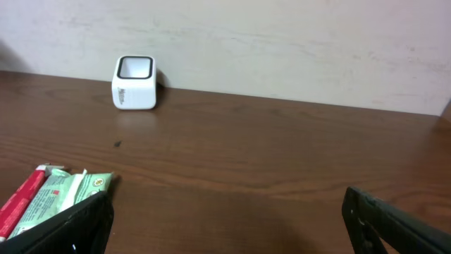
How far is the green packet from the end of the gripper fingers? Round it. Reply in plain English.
Straight-line range from the fingertips to the green packet: 26 cm.
